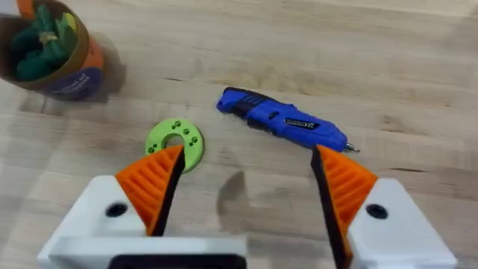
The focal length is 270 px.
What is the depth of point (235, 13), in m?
0.49
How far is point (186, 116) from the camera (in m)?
0.45
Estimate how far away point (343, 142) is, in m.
0.39
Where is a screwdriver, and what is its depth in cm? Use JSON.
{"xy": [282, 122], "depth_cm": 40.1}
